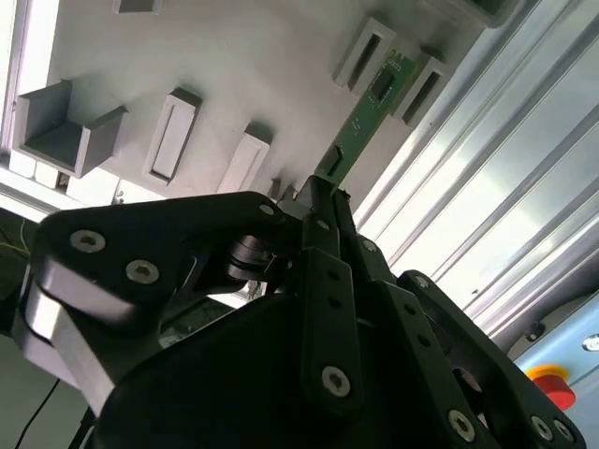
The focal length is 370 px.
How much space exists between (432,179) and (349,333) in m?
0.198

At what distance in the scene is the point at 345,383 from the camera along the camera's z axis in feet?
0.210

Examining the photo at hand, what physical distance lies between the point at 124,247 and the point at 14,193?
26.5 cm

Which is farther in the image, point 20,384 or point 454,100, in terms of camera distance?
point 20,384

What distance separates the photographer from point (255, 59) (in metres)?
0.207

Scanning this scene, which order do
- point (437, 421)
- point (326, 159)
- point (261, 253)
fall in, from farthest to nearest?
1. point (326, 159)
2. point (261, 253)
3. point (437, 421)

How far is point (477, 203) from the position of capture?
0.842ft

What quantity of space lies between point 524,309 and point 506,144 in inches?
5.93

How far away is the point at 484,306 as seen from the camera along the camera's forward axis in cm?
30.5

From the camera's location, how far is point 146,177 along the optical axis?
24.7 centimetres

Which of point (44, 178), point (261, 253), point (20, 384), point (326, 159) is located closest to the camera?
point (261, 253)

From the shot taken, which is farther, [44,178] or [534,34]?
[44,178]

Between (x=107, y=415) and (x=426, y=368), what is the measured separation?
2.24 inches

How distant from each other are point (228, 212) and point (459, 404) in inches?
2.77

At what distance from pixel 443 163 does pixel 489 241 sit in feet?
0.250

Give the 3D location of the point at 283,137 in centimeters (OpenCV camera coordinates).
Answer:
(-0.9, -5.2, 23.0)

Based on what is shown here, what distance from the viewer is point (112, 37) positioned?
204 millimetres

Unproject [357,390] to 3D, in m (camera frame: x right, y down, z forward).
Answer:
(0.010, 0.029, 0.064)

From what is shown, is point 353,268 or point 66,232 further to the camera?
point 353,268

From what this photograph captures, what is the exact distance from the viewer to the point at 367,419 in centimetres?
6.7

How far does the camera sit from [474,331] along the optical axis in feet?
0.346

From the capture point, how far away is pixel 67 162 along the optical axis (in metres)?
0.207

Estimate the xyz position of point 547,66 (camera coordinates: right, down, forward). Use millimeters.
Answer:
(142, -89, 210)
